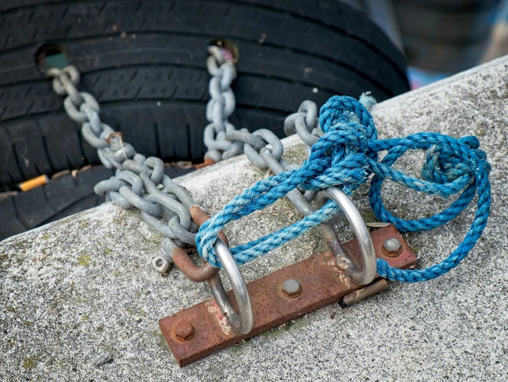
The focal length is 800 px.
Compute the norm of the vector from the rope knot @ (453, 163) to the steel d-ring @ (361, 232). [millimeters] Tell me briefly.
139 millimetres or so.
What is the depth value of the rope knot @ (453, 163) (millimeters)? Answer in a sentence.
The rope knot @ (453, 163) sits about 771 millimetres away.
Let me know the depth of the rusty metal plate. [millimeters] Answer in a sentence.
The depth is 761 millimetres.
